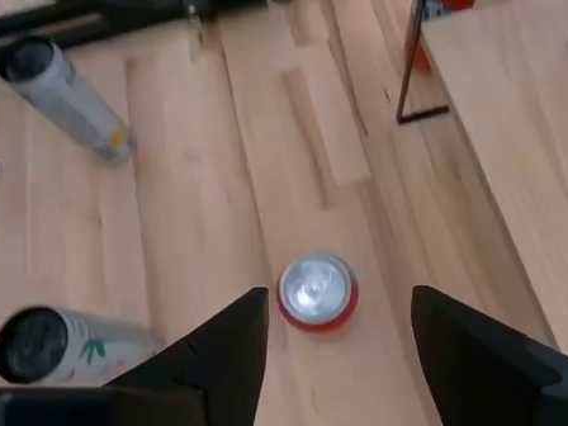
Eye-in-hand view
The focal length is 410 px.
Question: From this photo, how wide is the silver lid at pixel (316,278)? Tell me briefly.
Answer: Roughly 54 mm.

